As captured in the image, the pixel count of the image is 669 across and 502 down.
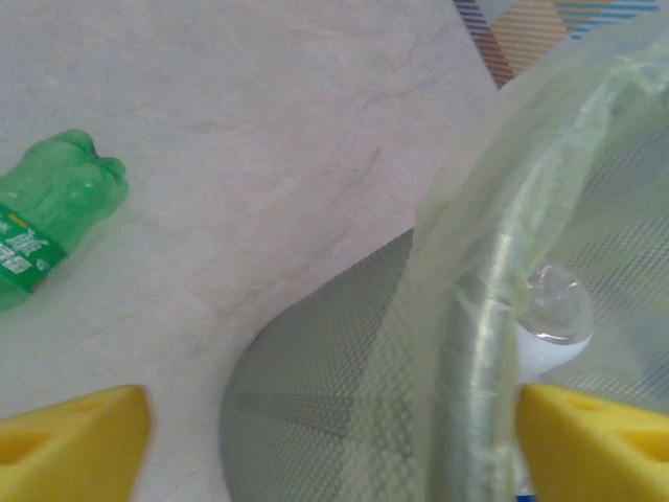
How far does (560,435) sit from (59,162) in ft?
0.961

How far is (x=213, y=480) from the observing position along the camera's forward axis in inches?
11.44

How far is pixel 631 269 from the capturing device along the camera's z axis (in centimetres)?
19.6

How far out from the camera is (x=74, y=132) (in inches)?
10.42

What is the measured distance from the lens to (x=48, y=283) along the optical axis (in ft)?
0.920

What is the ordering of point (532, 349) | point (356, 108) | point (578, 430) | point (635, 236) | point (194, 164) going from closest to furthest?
point (578, 430) < point (635, 236) < point (532, 349) < point (194, 164) < point (356, 108)

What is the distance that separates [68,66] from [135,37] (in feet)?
0.210

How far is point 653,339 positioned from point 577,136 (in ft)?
0.588

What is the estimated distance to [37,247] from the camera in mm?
238

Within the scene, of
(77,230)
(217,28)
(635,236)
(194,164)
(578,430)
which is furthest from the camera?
(217,28)

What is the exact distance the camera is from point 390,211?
0.424m

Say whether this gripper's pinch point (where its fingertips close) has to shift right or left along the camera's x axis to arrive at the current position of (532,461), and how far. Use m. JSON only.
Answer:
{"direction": "right", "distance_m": 0.043}

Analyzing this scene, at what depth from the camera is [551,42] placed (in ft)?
1.838

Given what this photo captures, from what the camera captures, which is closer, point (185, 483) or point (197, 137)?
point (185, 483)

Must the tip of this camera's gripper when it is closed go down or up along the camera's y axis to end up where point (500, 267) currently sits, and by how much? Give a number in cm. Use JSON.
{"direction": "up", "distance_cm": 3.2}

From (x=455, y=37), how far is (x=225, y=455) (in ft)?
1.859

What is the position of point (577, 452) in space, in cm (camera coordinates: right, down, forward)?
(4.4, 3.5, 7.1)

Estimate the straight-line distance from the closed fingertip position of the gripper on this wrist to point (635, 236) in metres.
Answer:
0.166

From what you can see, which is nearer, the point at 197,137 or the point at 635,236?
the point at 635,236

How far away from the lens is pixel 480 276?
3.03 inches

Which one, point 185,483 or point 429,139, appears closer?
point 185,483

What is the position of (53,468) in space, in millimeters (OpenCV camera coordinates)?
(-42, 33, 63)

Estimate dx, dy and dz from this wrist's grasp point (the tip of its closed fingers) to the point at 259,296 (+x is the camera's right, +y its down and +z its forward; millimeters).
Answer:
(-58, 1, 249)

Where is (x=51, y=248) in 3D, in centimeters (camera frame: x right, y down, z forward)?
(-16.8, -0.2, 24.6)

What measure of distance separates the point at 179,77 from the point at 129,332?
0.225 meters

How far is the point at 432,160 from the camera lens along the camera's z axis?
1.542 ft

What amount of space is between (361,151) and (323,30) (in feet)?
0.484
